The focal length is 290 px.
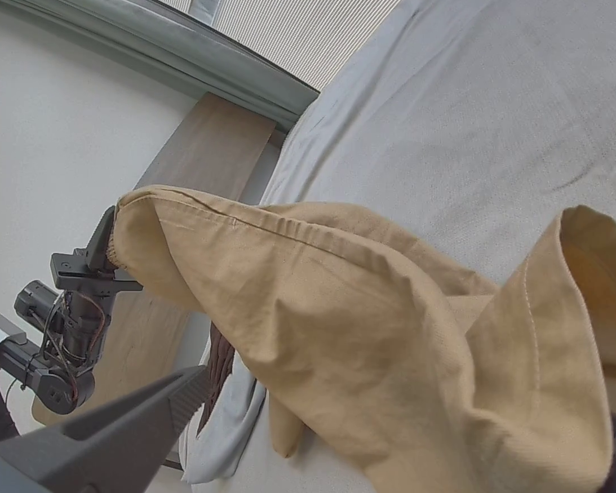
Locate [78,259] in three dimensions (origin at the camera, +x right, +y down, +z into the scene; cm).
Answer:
(-26.8, 1.9, 29.6)

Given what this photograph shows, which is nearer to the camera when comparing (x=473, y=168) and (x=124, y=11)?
(x=473, y=168)

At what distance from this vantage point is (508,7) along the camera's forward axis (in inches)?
9.01

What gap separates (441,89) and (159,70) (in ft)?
4.786

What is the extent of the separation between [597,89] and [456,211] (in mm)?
141

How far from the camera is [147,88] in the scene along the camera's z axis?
49.87 inches

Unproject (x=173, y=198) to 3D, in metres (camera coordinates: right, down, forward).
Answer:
(-0.124, -0.043, 0.257)

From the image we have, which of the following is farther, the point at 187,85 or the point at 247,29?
the point at 187,85

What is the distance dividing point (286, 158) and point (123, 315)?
2.720 feet

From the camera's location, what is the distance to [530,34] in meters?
0.188

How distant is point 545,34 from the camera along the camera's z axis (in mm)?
170

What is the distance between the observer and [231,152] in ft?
4.144

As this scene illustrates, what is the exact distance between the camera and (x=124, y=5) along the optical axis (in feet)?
3.082

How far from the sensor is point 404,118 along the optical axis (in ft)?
1.204

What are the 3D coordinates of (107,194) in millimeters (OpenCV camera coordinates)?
(-806, -193, 1044)

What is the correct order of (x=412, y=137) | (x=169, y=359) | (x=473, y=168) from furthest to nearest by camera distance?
(x=169, y=359), (x=412, y=137), (x=473, y=168)

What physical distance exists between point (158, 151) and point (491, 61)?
131.2 cm

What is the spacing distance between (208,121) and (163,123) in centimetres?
22.4

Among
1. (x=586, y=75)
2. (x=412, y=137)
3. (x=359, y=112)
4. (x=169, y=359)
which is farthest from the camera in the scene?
(x=169, y=359)

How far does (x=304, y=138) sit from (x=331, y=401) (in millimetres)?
941

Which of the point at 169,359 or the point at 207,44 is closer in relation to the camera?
the point at 169,359

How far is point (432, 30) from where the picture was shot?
398mm

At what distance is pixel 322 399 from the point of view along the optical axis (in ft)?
0.618
